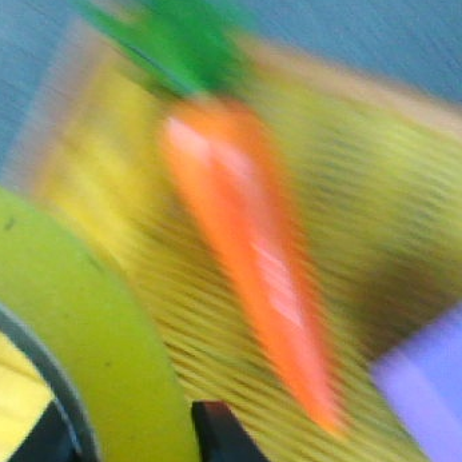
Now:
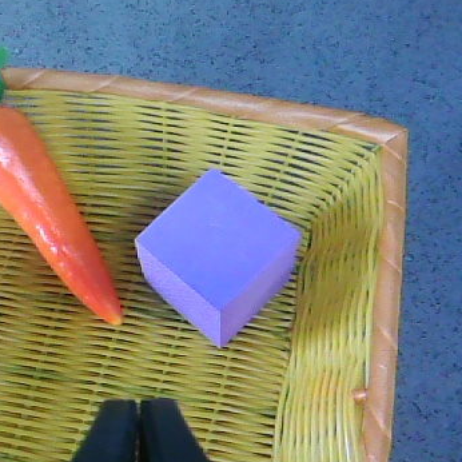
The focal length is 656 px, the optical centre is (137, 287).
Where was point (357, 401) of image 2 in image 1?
out of view
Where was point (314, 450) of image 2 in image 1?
out of view
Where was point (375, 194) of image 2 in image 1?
out of view
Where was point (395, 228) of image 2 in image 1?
out of view
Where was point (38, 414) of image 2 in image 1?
out of view
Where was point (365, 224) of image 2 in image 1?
out of view
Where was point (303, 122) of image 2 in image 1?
out of view
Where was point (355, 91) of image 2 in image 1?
out of view
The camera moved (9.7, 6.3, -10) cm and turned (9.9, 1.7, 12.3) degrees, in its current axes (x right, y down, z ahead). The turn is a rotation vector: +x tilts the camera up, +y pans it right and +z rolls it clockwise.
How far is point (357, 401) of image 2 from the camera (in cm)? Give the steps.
Match in image 1: out of view, so can't triangulate
Depth ≈ 30.8 cm
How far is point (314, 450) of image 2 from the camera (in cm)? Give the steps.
Match in image 1: out of view, so can't triangulate
Depth ≈ 32.2 cm
